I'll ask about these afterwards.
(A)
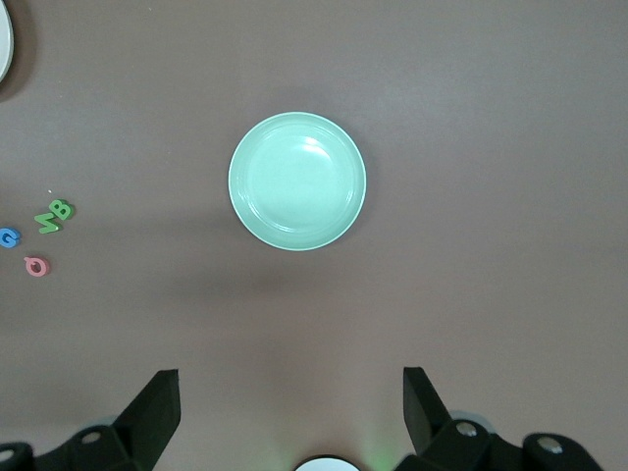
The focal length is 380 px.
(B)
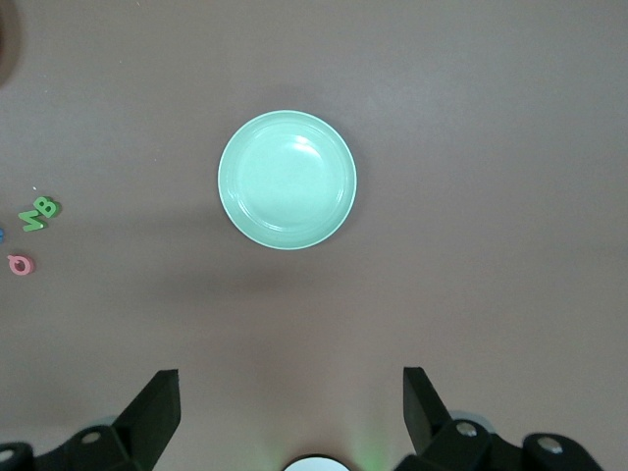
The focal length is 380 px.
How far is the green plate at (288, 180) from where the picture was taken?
Roughly 22.1 in

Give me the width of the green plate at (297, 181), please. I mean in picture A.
Roughly 7.8 in

